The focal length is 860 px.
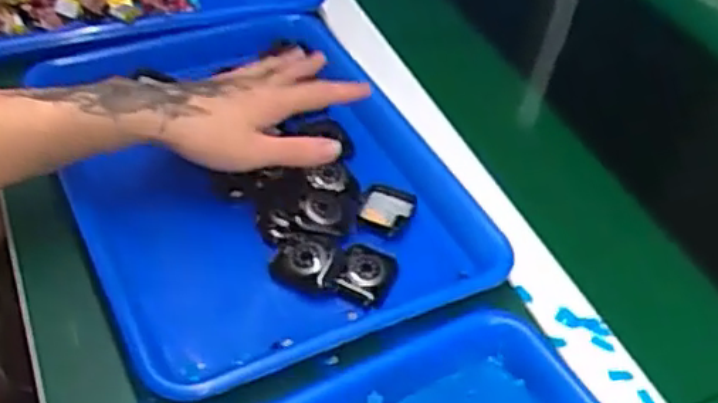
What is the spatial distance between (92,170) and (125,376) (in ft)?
0.49

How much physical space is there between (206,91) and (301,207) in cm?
9.9

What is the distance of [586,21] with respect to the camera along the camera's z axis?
3.480 ft

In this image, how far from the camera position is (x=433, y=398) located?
50.1 cm

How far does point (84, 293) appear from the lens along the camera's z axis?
54.3 cm

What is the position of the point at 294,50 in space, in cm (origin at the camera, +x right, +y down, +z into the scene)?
(-5.1, -12.0, 68.6)

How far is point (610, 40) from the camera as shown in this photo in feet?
3.48

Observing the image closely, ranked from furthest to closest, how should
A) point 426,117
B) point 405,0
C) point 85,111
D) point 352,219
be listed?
point 405,0 → point 426,117 → point 352,219 → point 85,111

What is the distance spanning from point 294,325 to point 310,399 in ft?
0.22

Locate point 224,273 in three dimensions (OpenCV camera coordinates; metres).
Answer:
(-0.086, 0.046, 0.555)

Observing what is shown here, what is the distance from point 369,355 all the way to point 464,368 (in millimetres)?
60

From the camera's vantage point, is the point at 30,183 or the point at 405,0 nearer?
the point at 30,183

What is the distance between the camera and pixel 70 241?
0.56 metres

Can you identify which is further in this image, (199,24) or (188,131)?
(199,24)

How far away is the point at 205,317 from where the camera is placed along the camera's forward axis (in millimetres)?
536

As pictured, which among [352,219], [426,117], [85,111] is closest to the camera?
[85,111]

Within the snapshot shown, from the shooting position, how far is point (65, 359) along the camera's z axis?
0.52 metres

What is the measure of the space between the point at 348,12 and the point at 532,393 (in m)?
0.47

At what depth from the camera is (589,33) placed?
1.07 m

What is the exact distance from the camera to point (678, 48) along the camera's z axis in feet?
3.40

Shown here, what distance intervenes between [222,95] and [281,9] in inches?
8.54

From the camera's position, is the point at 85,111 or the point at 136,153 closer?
the point at 85,111

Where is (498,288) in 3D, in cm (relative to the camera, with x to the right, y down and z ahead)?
(9.0, 5.6, 55.6)
